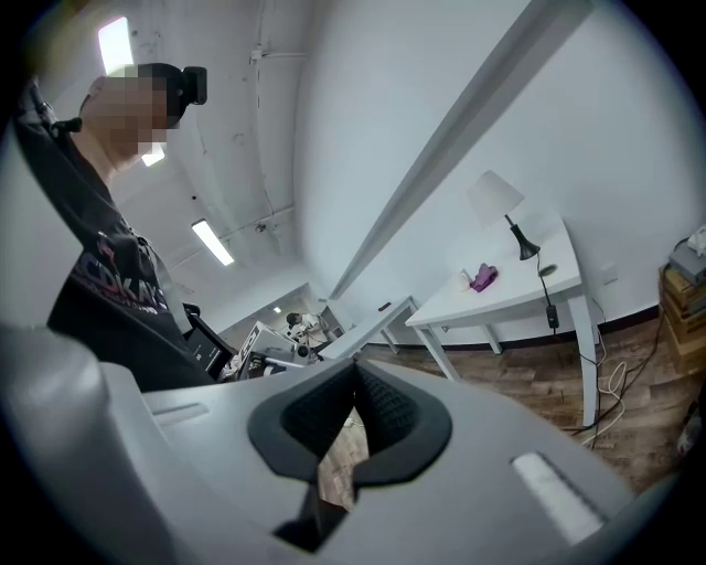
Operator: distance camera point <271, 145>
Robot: 154.7 centimeters
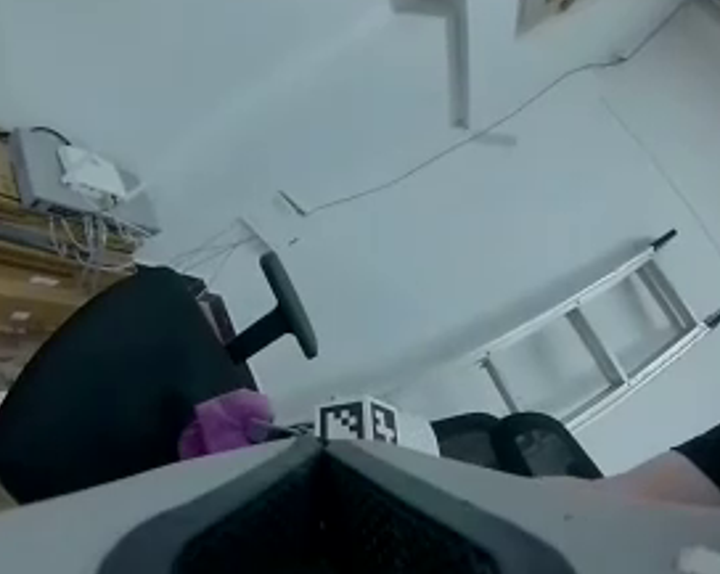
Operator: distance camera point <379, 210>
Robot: 162.1 centimeters
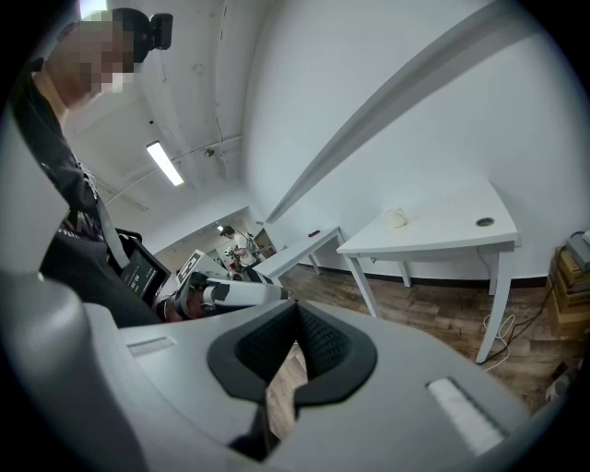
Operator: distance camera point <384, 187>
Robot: 92.3 centimeters
